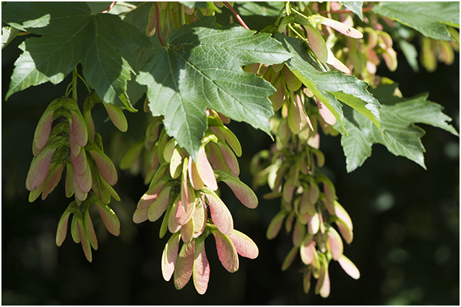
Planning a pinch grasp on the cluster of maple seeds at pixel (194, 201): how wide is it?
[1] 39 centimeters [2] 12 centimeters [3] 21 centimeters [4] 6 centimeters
4
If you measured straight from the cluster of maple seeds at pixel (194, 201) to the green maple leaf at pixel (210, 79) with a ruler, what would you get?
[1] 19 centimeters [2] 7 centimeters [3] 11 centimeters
2
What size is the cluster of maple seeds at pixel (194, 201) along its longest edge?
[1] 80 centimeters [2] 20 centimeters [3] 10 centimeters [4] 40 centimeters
3
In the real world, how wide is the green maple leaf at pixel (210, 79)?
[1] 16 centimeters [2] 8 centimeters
2
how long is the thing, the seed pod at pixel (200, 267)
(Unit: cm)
3 centimeters.
